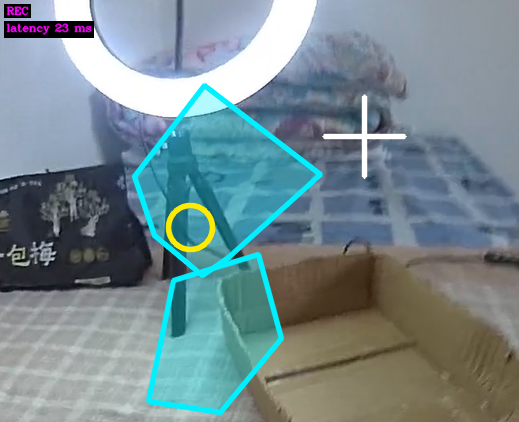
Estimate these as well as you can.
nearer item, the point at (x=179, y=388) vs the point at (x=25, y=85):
The point at (x=179, y=388).
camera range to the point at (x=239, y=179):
108.1 centimeters.
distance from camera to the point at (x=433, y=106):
159.7 centimeters.
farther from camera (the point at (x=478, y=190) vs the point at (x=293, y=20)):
The point at (x=478, y=190).
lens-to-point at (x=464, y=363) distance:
35.5 centimeters.
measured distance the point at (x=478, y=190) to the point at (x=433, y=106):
70.7 centimeters.
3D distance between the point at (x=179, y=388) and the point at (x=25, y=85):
83.1 centimeters.
